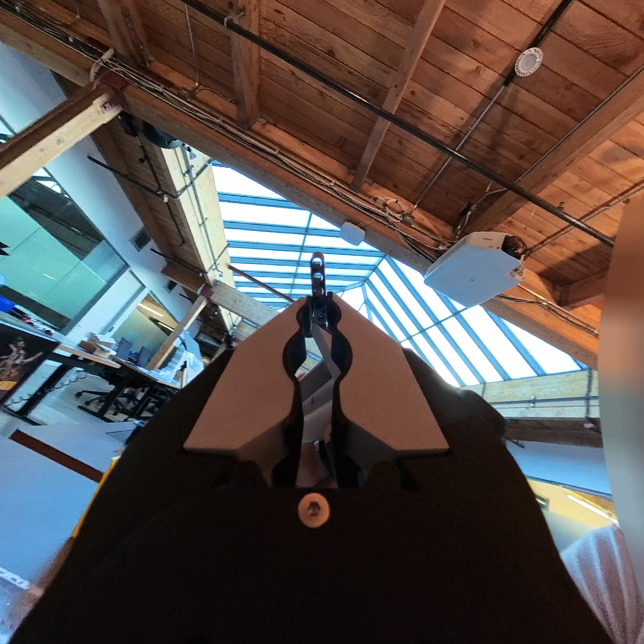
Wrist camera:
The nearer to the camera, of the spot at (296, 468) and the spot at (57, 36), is the spot at (296, 468).
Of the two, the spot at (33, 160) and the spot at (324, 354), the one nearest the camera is the spot at (324, 354).
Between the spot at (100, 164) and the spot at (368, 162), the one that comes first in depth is the spot at (368, 162).
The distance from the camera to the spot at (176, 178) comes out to 3.88 m.
